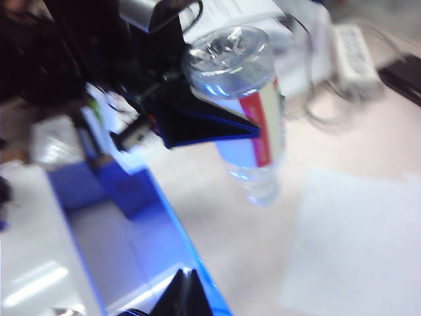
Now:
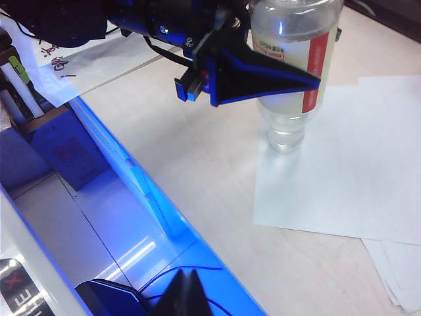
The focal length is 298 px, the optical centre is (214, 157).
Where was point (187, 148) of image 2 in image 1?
[233, 228]
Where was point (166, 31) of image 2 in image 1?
moved
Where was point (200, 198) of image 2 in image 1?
[240, 281]
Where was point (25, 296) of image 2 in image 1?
out of view
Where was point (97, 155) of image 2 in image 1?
[150, 190]
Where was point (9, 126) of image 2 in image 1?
[83, 159]
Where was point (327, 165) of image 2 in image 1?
[365, 267]
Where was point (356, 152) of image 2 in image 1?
[395, 257]
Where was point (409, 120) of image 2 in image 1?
out of view
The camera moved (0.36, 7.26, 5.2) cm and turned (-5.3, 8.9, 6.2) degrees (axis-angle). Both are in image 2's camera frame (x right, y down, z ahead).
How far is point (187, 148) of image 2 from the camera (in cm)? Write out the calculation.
Match in image 1: (233, 228)
Lens distortion: small
Without the rotation = (233, 228) rotated by (5.3, -8.9, -6.2) degrees = (193, 200)
Disparity in y = 200 - 148 = 52 px
Pixels from centre = 200 - 157 = 43 px
Depth = (focal length * move down - pixels from centre * move ahead) / disparity = (298 * 7.26 - 43 * 5.2) / 52 = (2163.48 - 223.6) / 52 = 1939.88 / 52 = 37.3 cm
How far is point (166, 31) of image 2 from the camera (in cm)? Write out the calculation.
Match in image 1: it moved, so can't triangulate
Depth ~ 26.0 cm
